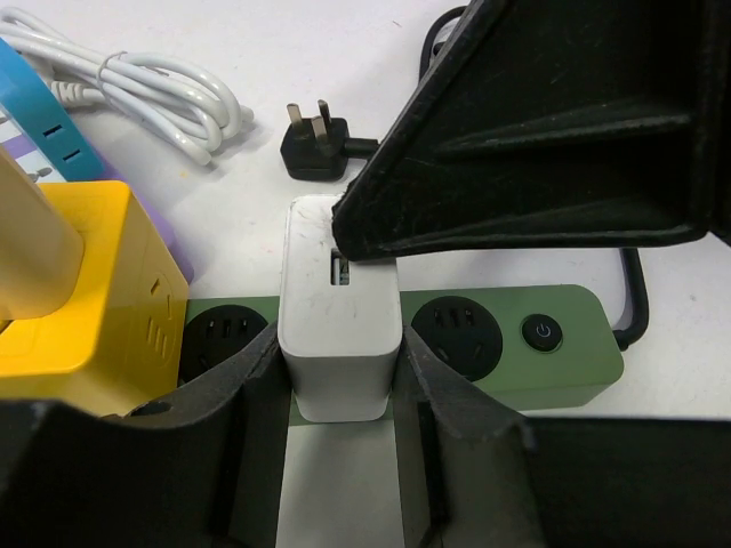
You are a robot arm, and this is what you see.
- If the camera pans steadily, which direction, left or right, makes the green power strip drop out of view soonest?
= left
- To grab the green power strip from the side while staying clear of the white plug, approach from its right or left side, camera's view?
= right
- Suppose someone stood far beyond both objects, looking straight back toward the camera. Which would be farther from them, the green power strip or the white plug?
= the white plug
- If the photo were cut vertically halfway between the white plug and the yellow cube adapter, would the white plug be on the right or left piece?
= right
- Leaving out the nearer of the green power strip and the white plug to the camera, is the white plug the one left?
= no
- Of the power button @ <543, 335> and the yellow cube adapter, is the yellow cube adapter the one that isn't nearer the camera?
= no
